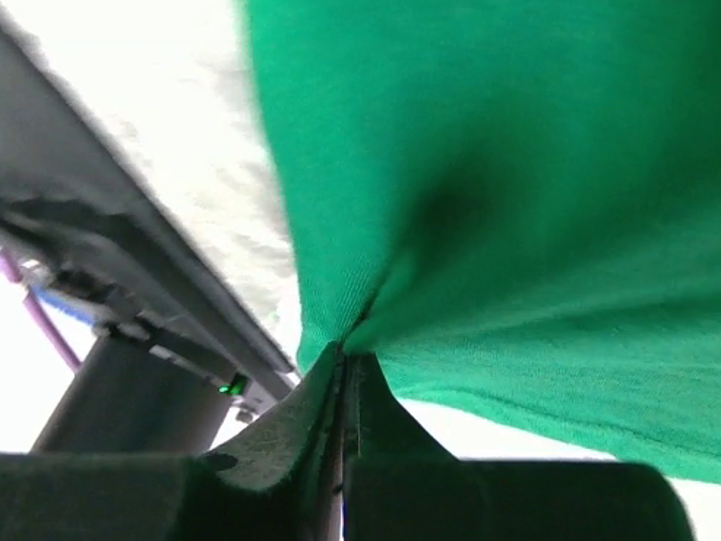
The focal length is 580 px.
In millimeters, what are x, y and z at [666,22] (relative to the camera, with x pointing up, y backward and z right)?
(26, -61, 33)

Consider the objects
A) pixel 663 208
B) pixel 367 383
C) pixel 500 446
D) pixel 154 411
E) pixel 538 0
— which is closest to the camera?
pixel 538 0

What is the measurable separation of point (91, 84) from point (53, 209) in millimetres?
69

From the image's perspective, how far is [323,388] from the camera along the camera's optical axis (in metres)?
0.108

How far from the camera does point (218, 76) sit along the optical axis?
0.307 ft

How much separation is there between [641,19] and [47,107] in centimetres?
11.5

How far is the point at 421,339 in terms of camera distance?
0.473 feet

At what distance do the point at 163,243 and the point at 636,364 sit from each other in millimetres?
132

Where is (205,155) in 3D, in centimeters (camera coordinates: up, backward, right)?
(2.3, -11.8, -3.1)

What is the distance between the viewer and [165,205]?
14.8 centimetres

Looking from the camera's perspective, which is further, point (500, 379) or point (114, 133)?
point (500, 379)

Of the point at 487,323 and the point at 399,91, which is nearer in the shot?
the point at 399,91

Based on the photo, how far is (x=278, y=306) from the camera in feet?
0.603

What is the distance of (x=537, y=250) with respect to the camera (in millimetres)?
101

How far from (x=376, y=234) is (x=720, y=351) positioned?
0.072m

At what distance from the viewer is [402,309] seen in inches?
5.25

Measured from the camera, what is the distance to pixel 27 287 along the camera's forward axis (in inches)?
11.45

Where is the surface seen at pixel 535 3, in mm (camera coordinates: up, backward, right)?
(29, -63, 19)

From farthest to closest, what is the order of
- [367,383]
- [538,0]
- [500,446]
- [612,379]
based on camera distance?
[500,446] > [612,379] > [367,383] > [538,0]

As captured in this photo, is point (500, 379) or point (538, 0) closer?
point (538, 0)

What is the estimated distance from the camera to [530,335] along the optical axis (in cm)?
12.9

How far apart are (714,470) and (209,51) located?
17.3 cm

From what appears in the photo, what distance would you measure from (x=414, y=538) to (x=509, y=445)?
216 mm
